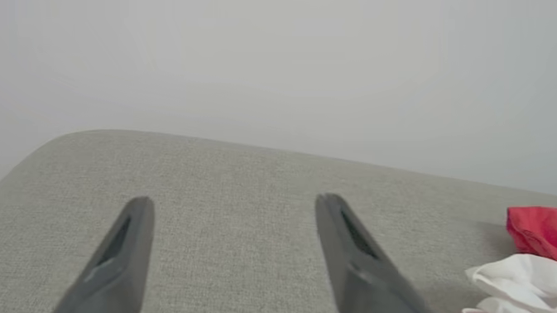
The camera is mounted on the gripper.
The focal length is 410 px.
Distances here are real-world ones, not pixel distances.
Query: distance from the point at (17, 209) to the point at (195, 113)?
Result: 0.323 meters
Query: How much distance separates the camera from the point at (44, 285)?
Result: 0.275 meters
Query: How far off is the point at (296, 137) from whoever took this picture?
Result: 0.656 meters
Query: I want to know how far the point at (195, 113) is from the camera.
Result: 0.625 meters
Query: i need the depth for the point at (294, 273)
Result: 0.315 meters
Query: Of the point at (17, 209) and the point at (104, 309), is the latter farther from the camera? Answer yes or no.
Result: no
